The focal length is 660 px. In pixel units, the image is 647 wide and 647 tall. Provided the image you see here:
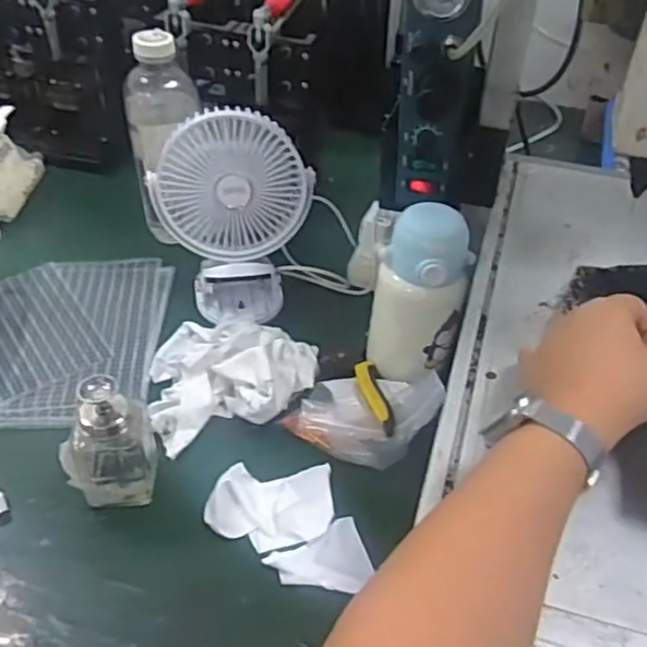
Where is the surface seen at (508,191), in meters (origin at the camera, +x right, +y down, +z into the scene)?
(0.189, -0.133, 0.664)

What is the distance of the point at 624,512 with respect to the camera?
39.9 centimetres

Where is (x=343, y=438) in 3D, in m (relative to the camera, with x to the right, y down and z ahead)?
(0.019, 0.102, 0.585)

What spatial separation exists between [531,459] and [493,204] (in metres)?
0.37

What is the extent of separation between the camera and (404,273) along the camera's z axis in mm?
581

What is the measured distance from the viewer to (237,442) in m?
0.59

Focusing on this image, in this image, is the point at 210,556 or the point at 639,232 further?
the point at 639,232

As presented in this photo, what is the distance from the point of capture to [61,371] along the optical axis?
0.65m

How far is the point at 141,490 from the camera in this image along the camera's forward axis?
21.50 inches

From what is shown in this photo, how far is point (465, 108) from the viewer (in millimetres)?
575

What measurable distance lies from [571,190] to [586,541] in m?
0.41

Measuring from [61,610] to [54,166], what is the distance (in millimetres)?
624

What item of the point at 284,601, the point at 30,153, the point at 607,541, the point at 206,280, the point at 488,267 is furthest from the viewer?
the point at 30,153

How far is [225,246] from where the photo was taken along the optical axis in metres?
0.69

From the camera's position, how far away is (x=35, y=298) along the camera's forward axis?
2.383 ft

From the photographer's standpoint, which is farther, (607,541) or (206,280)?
(206,280)

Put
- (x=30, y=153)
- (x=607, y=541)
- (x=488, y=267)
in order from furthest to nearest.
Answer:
1. (x=30, y=153)
2. (x=488, y=267)
3. (x=607, y=541)

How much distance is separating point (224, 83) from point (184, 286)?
10.41 inches

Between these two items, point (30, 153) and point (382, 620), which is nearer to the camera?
point (382, 620)

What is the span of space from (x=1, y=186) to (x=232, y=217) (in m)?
0.33

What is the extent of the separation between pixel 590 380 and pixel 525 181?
1.210 feet

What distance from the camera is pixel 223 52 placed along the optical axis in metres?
0.80

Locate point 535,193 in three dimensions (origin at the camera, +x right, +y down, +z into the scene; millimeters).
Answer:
(215, -130, 660)
